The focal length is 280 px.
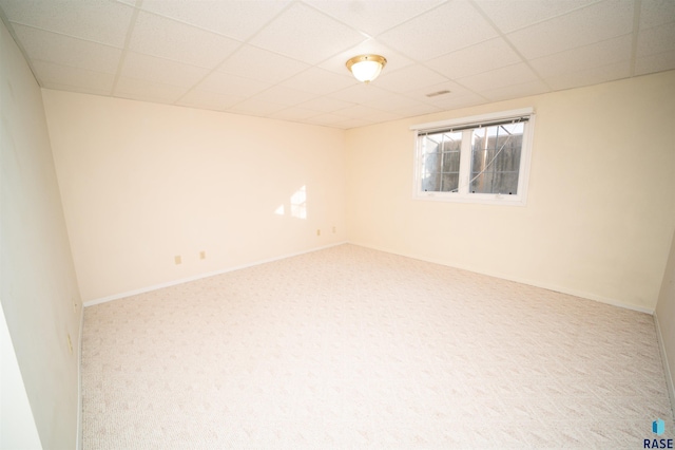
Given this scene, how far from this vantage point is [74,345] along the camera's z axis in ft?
6.91

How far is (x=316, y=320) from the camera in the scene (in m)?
2.80

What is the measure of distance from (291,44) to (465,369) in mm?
2679

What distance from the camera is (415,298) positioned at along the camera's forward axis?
3.25 meters

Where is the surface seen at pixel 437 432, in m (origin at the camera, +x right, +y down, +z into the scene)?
(0.57, 1.19, 1.60)

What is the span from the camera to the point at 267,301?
10.6 ft

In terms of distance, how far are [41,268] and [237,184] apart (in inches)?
109

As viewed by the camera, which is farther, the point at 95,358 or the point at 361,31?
the point at 95,358

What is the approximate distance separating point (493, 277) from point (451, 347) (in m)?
1.95

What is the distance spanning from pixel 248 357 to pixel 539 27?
3.11 metres

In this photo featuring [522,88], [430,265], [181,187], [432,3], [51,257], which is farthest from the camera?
[430,265]

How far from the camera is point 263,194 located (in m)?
4.52

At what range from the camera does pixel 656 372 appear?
2.00 meters

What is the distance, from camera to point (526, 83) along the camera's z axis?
2865mm

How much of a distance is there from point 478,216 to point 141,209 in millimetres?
4480

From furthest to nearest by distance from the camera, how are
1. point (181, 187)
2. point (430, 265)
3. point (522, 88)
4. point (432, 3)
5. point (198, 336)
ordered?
point (430, 265), point (181, 187), point (522, 88), point (198, 336), point (432, 3)

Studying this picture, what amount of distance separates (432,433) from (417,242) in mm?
3368

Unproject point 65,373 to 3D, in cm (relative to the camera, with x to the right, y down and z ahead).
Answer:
(-156, 85, 159)

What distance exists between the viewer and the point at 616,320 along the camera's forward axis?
2.70 meters

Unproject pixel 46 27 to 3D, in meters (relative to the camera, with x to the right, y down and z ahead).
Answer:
(-1.74, -1.18, 1.67)

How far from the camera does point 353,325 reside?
2701 mm

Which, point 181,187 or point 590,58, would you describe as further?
point 181,187

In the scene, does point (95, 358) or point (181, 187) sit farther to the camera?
point (181, 187)
